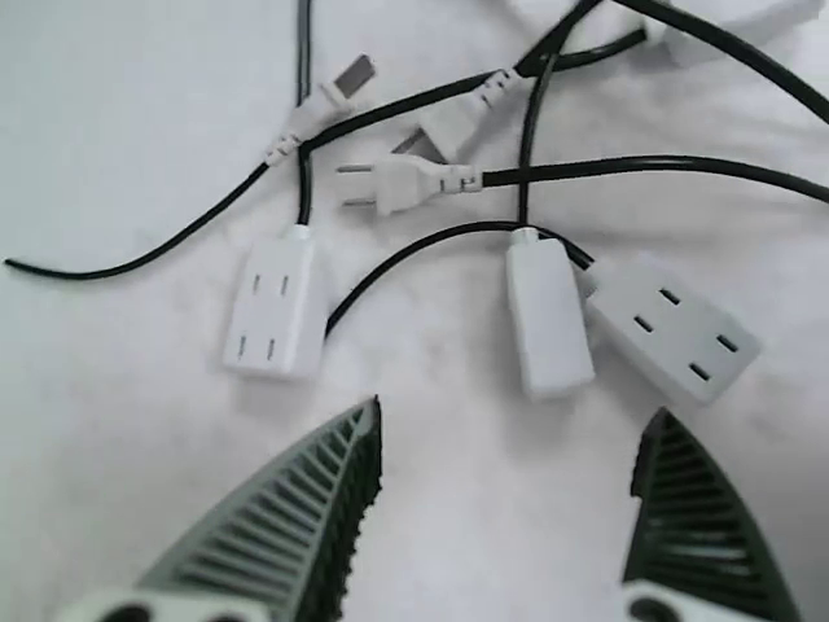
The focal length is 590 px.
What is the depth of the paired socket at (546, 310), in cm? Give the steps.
True size ≈ 5.2 cm
Edge pixels: (533, 230), (562, 397)
Size in pixels = √((562 - 533)² + (397 - 230)²) = 169 px
Distance from the camera = focal length · true size / size in pixels = 590 · 5.2 / 169 = 18.2 cm
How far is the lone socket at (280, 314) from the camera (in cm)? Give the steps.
True size ≈ 4.9 cm
Edge pixels: (267, 375), (300, 225)
Size in pixels = √((300 - 267)² + (375 - 225)²) = 154 px
Distance from the camera = focal length · true size / size in pixels = 590 · 4.9 / 154 = 18.8 cm
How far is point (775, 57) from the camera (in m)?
0.18
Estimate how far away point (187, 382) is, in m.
0.21
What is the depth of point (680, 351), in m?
0.17
